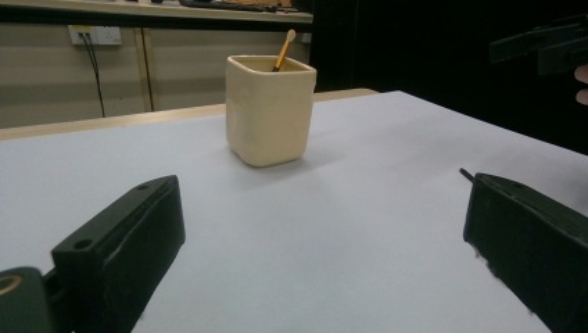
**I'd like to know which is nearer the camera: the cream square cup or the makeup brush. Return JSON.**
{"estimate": "cream square cup"}

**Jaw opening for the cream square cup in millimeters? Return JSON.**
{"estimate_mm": 95}

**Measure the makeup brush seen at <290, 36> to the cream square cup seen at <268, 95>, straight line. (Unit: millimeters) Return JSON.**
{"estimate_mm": 109}

